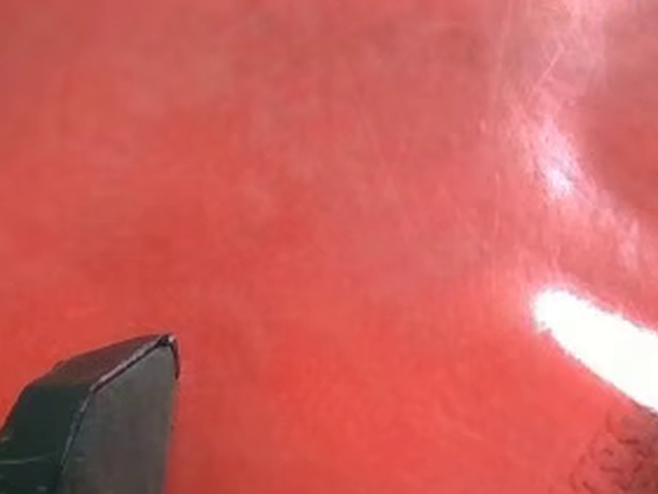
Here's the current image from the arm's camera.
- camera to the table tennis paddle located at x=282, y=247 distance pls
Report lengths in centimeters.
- about 11.9 centimeters
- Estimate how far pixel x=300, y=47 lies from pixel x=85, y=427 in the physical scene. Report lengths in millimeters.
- about 76 millimeters
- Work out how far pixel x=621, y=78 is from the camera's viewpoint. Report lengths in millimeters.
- about 132 millimeters
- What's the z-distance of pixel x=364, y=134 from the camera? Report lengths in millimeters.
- about 128 millimeters
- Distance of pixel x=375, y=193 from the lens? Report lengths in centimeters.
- about 12.3 centimeters
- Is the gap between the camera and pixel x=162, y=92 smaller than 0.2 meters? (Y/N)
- Y
